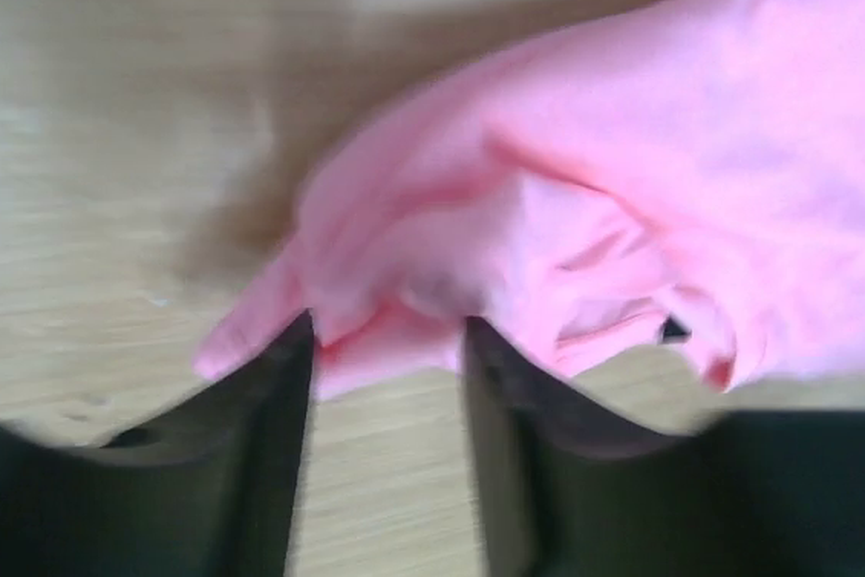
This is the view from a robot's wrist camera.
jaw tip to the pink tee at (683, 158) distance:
14 cm.
